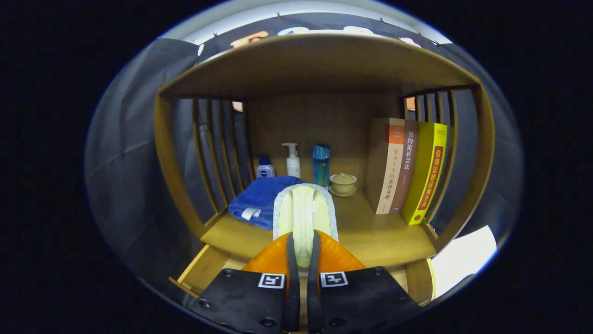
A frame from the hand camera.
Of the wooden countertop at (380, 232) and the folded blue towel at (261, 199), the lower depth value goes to the wooden countertop.
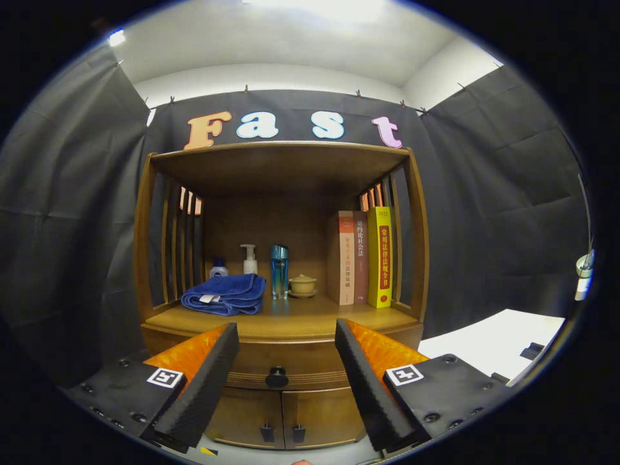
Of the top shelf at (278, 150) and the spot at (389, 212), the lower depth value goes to the top shelf at (278, 150).
